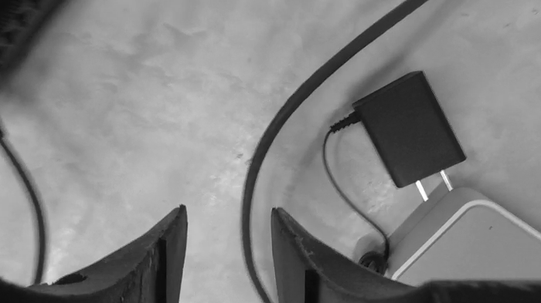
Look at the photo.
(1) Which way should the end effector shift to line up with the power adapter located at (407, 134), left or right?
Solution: right
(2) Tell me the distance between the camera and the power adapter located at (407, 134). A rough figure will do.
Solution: 6 inches
